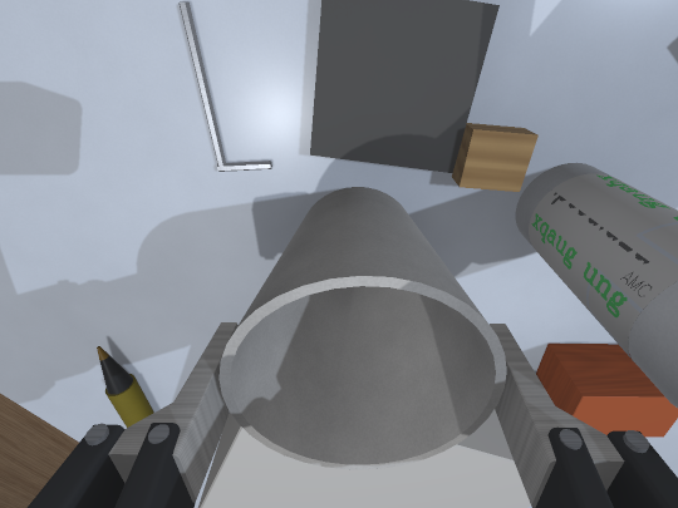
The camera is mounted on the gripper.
Given 40 cm, is the cup at x=362, y=344 nearer the camera than that? Yes or no?
Yes
How far does the tile at x=396, y=74 lie from the point of view of this shot, in cm? Use a full sentence.
The camera sees the tile at x=396, y=74 at a depth of 13.2 cm.
Guess how far the bottle at x=656, y=290 is from the lens. (Unit: cm) Use a full sentence.
The camera sees the bottle at x=656, y=290 at a depth of 9.4 cm.
distance from the cup at x=362, y=344 to the hex key at x=209, y=100, in cm? Use a full sentence.
Between the cup at x=362, y=344 and the hex key at x=209, y=100, the distance is 12.2 cm.
